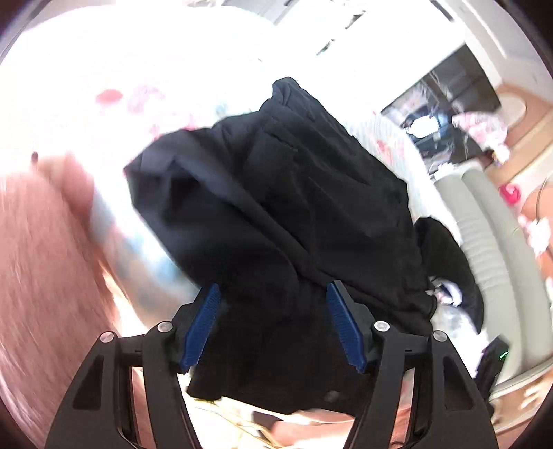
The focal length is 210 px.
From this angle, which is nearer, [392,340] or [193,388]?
[392,340]

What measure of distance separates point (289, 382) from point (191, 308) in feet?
0.42

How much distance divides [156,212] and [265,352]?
0.14 m

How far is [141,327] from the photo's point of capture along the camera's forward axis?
0.13 m

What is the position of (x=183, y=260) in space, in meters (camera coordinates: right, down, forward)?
(-0.064, 0.023, 0.142)

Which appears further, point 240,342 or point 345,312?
point 240,342

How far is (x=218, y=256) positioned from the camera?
149 mm

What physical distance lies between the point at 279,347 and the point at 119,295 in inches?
5.48

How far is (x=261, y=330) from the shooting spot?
15.3 cm

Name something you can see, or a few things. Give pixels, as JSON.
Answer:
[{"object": "fuzzy pink throw", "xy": [41, 262]}, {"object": "grey padded headboard", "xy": [490, 228]}]

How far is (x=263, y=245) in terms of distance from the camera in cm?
16.5

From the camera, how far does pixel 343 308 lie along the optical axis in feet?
0.28

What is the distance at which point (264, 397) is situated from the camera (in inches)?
5.49

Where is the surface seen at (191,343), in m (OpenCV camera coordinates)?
(-0.031, 0.043, 0.066)

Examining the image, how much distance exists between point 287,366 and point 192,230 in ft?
0.45

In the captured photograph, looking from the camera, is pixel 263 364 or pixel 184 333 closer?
pixel 184 333

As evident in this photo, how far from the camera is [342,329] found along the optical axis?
84mm

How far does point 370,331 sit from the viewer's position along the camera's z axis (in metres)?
0.07
